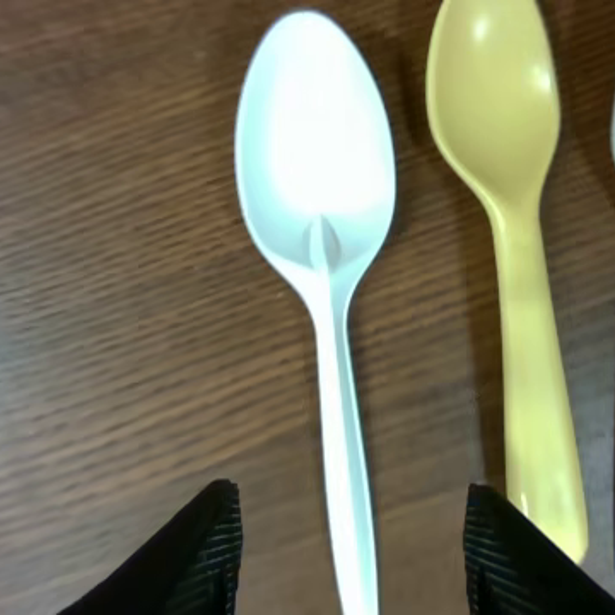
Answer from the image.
Measured at the fingertips, my distance to the white table spoon at <320, 204> is 7.1 cm.
As shown by the wrist cam, the gripper reaches the yellow plastic spoon at <515, 240> in aim by moving up.
Only counting the approach direction, the yellow plastic spoon at <515, 240> is forward of the fingertip plane by 6.2 cm.
